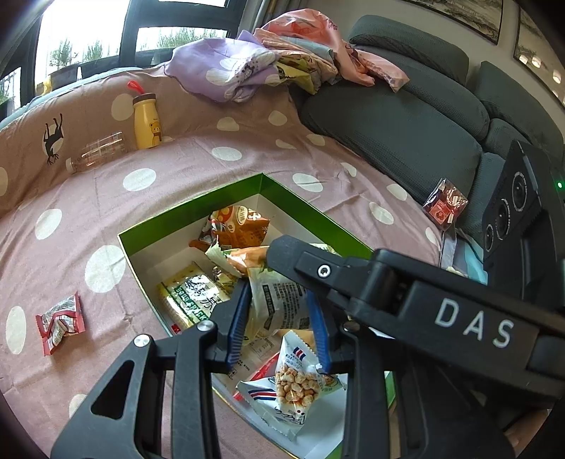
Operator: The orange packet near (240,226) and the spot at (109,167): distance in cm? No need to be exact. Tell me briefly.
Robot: It's about 35 cm.
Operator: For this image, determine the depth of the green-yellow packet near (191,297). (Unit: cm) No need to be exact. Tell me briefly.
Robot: It's roughly 19 cm from the lens.
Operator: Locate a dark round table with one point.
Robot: I can't tell, because I don't see any dark round table.
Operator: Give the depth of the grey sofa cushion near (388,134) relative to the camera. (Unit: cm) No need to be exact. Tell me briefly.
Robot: Around 59 cm.
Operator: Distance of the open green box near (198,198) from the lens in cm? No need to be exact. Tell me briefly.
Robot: 22 cm, roughly.
